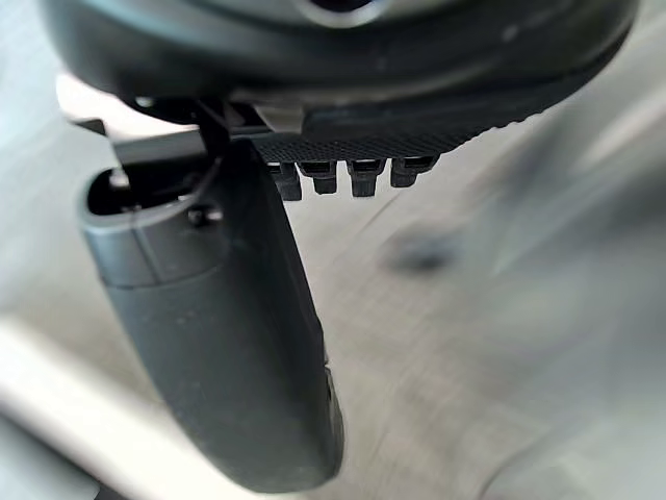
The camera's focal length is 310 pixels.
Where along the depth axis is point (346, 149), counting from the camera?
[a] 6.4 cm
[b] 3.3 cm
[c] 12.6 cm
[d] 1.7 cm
a
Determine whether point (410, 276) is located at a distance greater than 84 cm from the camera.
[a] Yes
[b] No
b
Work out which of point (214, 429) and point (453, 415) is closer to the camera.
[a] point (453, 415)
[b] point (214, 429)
b
